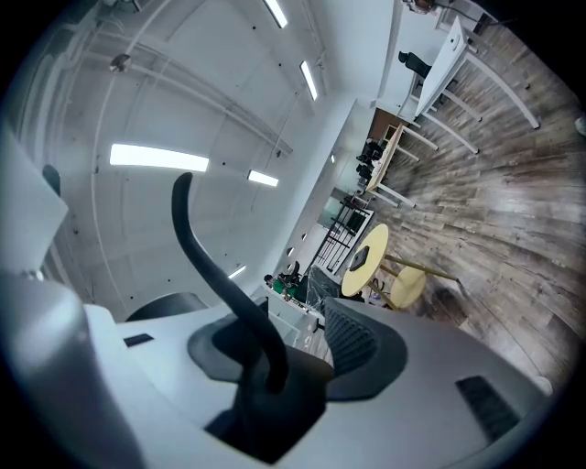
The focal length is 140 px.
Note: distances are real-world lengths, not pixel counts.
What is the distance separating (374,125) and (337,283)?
20.849 feet

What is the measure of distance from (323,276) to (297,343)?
383.4 cm

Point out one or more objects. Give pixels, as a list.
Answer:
- thin curved black handle (209,269)

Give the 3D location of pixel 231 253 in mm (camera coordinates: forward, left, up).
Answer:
(4971, 2396, -848)

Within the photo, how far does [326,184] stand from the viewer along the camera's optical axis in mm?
6249

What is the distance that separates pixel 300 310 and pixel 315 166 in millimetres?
5525

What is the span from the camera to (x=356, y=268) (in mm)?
980

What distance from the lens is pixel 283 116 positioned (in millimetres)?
3186

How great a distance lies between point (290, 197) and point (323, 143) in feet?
7.019

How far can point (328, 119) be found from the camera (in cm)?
381.5

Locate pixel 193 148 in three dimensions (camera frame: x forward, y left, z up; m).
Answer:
(1.930, 1.787, 1.463)

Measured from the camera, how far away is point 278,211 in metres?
5.046

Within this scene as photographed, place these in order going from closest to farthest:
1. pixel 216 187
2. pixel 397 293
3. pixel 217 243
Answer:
pixel 397 293 < pixel 216 187 < pixel 217 243

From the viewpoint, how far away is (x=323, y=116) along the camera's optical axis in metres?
3.841

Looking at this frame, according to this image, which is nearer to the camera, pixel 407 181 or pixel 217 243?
pixel 407 181

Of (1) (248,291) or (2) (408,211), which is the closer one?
(2) (408,211)

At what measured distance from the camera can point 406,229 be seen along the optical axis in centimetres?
178.8

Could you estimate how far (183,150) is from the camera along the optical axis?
1.791 metres
